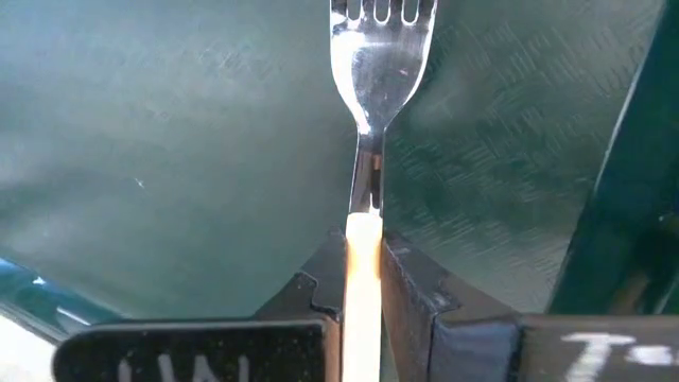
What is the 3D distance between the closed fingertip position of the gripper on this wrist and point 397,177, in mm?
31

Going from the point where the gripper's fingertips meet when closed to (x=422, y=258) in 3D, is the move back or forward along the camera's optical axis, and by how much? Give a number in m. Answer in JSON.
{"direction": "back", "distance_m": 0.024}

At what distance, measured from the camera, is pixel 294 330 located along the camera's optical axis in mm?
35

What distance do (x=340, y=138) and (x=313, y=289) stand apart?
0.07 meters

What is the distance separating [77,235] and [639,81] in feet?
0.92

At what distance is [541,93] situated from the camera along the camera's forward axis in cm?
10.1

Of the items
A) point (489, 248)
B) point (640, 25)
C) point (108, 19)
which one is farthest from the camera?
point (108, 19)

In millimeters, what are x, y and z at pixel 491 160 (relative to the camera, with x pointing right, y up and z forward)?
(50, 10, 113)

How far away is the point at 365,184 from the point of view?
0.341 feet

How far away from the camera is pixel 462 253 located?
0.13m

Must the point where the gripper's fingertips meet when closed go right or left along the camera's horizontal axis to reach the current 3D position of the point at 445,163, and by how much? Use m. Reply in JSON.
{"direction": "right", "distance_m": 0.026}

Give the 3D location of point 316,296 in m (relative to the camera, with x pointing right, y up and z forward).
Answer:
(-0.004, -0.020, 0.066)

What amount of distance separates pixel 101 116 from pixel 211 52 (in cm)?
8.0

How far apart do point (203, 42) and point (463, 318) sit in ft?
0.45

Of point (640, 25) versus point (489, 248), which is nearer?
point (640, 25)

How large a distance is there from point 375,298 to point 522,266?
0.06m

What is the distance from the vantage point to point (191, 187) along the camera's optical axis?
0.555 ft

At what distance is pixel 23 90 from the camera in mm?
193

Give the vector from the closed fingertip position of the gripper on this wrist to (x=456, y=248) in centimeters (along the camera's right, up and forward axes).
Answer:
(3.2, -0.3, 1.7)

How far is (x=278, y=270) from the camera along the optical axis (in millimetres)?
164

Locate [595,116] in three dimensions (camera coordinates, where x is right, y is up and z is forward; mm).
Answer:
(73, 21, 97)

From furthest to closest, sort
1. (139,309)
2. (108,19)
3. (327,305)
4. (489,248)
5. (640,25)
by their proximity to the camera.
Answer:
(139,309) > (108,19) > (489,248) > (640,25) > (327,305)

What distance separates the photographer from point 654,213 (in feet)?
0.32

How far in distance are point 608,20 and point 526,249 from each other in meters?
0.07

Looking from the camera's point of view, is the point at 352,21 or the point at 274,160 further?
the point at 274,160

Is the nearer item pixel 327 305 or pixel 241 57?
pixel 327 305

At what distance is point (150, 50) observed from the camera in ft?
0.49
